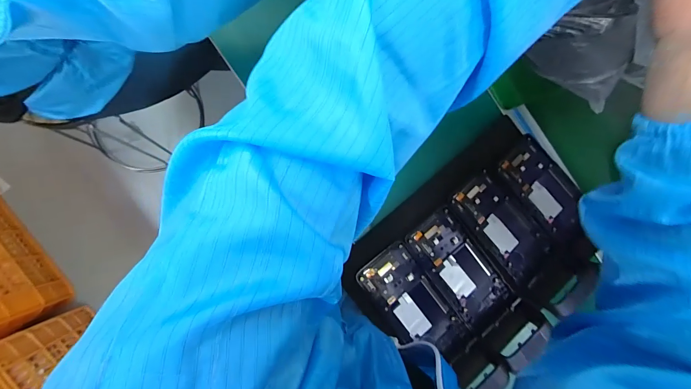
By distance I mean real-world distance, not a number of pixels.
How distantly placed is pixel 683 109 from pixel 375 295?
1.087 ft

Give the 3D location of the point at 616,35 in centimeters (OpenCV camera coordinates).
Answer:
(24.6, -14.4, 28.5)

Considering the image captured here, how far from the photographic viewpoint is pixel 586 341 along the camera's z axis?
24.6 cm

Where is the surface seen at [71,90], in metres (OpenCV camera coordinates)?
(-0.449, -0.170, 0.516)

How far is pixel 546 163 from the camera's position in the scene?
46.4 centimetres

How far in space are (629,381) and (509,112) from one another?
0.366 metres

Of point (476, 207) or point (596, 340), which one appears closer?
point (596, 340)

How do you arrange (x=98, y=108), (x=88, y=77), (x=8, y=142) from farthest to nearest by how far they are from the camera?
(x=8, y=142)
(x=98, y=108)
(x=88, y=77)

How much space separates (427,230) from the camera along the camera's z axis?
0.433 meters

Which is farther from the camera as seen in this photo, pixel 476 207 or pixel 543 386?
pixel 476 207

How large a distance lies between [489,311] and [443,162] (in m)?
0.216

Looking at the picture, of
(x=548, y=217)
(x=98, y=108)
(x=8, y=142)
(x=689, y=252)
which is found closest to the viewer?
(x=689, y=252)

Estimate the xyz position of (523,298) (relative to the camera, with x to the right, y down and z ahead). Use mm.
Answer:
(250, 145, 441)

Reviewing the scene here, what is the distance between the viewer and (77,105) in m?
0.538

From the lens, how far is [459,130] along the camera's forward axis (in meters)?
0.455

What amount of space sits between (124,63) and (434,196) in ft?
1.861

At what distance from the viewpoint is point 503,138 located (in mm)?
463

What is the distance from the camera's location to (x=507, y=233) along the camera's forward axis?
0.451 m

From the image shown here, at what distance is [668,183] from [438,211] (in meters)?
0.262

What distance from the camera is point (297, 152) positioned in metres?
0.143

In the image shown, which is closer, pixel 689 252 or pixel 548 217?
pixel 689 252

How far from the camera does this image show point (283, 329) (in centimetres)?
13.5
